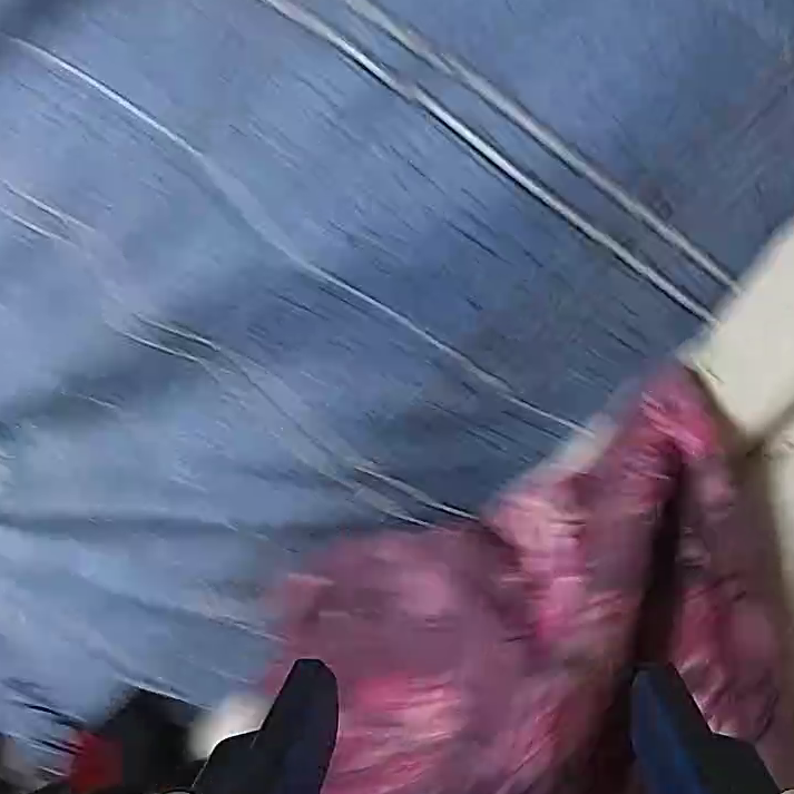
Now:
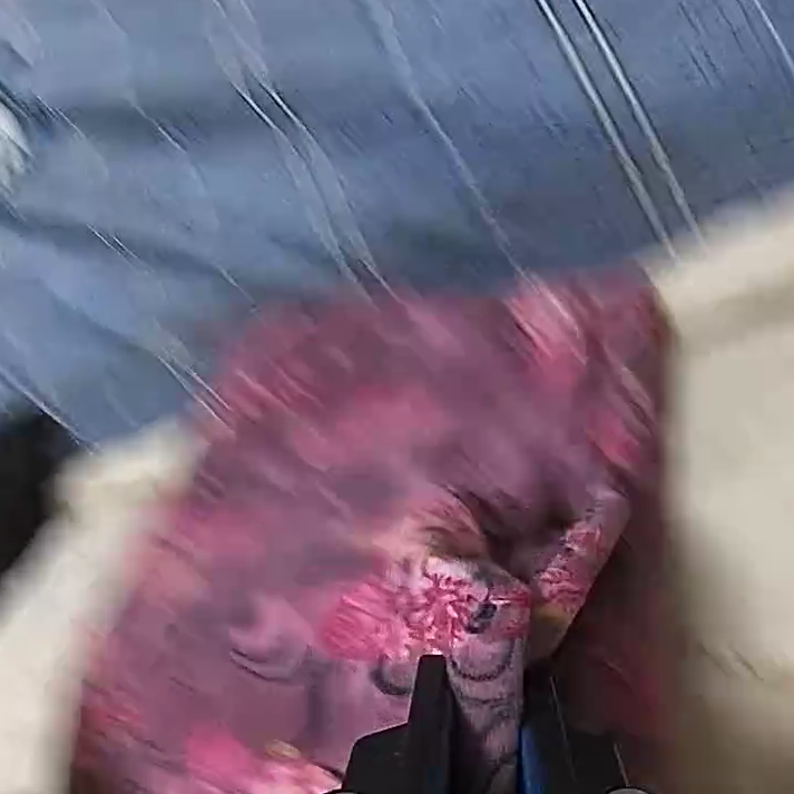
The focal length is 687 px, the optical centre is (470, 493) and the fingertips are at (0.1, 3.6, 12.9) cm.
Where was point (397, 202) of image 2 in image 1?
[360, 392]
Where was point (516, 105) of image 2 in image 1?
[430, 227]
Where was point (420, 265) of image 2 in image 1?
[426, 451]
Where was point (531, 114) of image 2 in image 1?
[454, 229]
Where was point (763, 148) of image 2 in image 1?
[751, 125]
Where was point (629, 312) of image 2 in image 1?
[687, 420]
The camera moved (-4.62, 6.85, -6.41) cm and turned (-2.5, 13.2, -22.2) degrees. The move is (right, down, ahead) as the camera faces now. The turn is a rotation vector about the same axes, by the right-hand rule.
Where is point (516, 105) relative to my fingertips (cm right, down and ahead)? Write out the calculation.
In image 1: (430, 227)
Lens distortion: large, but it mostly cancels out here
With the camera's turn undone = (430, 227) rotated by (2.5, -13.2, 22.2) degrees = (384, 160)
Parallax in x = 384 − 516 = -132 px
Pixels from centre = 384 − 470 = -86 px
Depth = (focal length × move right − pixels from centre × move ahead) ÷ parallax = (687 × (-4.62) − (-86) × (-6.41)) ÷ (-132) = (-3173.94 − 551.26) ÷ (-132) = -3725.2 ÷ (-132) = 28.2 cm
Right of the camera ≈ 2.1 cm
Down from the camera ≈ -18.1 cm
From the fingertips = (right, down, depth) − fingertips = (2.1, -18.1, 28.2) − (0.1, 3.6, 12.9) = (2.0, -21.7, 15.3) cm
Is that point where the fingertips would close? no
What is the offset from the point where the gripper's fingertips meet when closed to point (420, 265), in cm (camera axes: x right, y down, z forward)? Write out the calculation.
In image 1: (426, 451)
Lens distortion: small
With the camera's turn undone = (426, 451) rotated by (2.5, -13.2, 22.2) degrees = (292, 374)
Parallax in x = 292 − 420 = -128 px
Pixels from centre = 292 − 470 = -178 px
Depth = (focal length × move right − pixels from centre × move ahead) ÷ parallax = (687 × (-4.62) − (-178) × (-6.41)) ÷ (-128) = (-3173.94 − 1140.98) ÷ (-128) = -4314.92 ÷ (-128) = 33.7 cm
Right of the camera ≈ -2.5 cm
Down from the camera ≈ -11.7 cm
From the fingertips = (right, down, depth) − fingertips = (-2.5, -11.7, 33.7) − (0.1, 3.6, 12.9) = (-2.6, -15.3, 20.8) cm
Is that point where the fingertips would close? no
